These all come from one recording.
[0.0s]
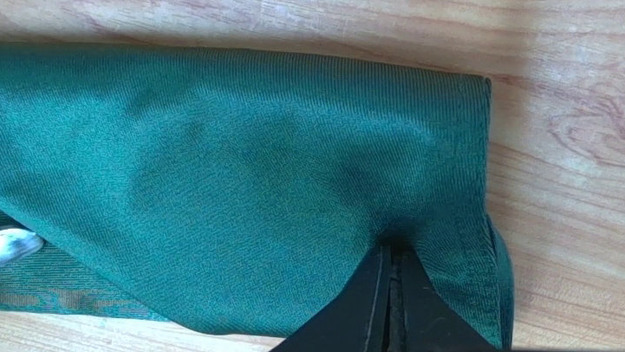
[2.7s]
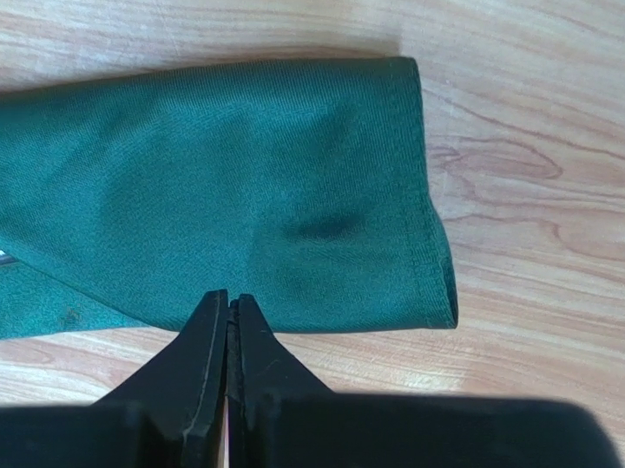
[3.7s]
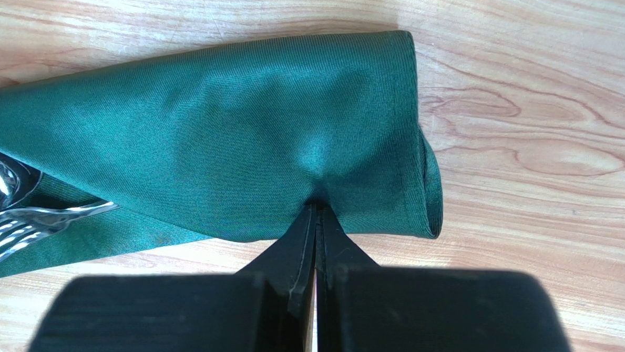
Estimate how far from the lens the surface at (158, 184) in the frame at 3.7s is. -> 14.9cm
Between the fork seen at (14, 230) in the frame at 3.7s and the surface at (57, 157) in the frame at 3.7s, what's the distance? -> 5.1cm
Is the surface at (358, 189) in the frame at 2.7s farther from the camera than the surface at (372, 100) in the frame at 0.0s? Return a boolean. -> True
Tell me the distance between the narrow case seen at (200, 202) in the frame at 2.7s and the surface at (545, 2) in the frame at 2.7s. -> 10.9cm
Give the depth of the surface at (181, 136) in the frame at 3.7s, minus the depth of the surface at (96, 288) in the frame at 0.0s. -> -5.3cm
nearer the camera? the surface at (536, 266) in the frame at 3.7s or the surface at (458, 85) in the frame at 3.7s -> The surface at (458, 85) in the frame at 3.7s
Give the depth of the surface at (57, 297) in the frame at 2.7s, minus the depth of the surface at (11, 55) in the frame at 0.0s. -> 2.9cm
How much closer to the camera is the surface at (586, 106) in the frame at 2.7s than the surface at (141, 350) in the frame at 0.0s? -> 3.3cm
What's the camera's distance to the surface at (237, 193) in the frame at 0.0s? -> 15.5cm
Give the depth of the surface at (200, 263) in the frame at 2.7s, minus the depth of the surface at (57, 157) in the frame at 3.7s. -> 3.4cm
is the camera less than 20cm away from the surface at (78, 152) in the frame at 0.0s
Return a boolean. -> True
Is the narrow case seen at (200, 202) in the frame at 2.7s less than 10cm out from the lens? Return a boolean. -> False
